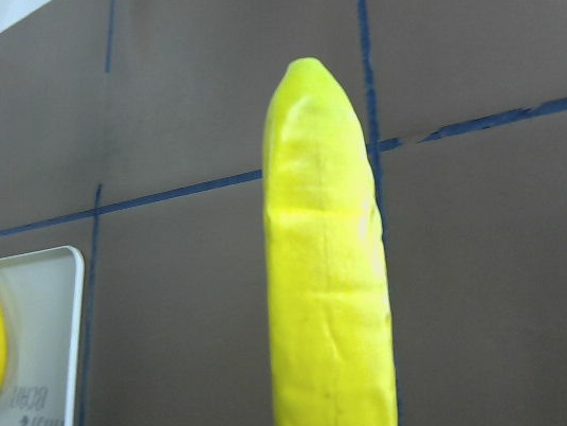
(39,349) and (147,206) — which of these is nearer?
(147,206)

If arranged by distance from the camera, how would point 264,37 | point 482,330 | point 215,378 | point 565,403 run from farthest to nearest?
point 264,37 → point 215,378 → point 482,330 → point 565,403

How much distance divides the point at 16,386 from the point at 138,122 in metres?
0.398

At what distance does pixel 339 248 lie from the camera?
0.404 ft

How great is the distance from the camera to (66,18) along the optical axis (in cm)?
80.5

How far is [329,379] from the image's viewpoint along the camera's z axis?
0.381 feet

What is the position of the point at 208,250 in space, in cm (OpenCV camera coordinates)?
(-8.1, 4.1, 53.5)

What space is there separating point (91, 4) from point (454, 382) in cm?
74.3

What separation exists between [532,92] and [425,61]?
0.097 meters

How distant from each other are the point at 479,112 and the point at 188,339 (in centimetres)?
36.4

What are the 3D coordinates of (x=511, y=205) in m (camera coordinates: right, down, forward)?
(0.175, -0.006, 0.373)

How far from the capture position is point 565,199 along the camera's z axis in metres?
0.354

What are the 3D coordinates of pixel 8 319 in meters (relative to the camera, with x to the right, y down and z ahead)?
(-0.401, 0.155, 0.721)

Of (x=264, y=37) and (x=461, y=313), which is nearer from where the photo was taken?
(x=461, y=313)

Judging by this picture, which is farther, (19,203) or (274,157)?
(19,203)

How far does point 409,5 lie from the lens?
456mm

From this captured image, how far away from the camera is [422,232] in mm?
408

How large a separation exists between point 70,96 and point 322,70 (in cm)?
71.1

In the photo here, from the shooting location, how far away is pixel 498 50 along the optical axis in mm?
402

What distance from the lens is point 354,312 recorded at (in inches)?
4.70

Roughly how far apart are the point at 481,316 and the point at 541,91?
0.591ft

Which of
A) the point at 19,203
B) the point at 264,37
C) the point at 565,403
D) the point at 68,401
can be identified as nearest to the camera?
the point at 565,403

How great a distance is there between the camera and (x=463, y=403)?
36.6 cm
